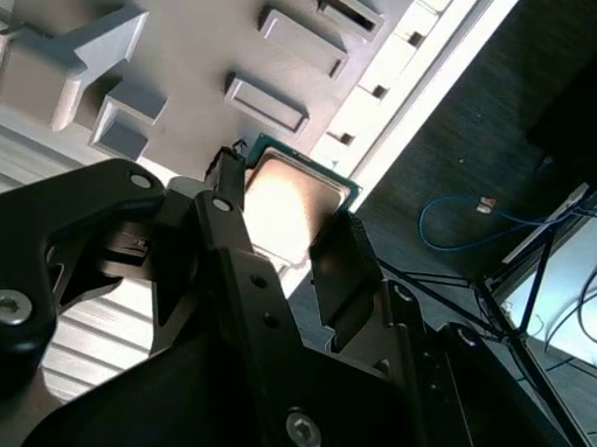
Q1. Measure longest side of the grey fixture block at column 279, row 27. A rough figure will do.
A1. 6cm.

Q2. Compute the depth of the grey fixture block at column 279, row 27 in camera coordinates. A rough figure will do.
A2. 28cm.

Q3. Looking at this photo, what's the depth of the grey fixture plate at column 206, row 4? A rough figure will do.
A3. 29cm.

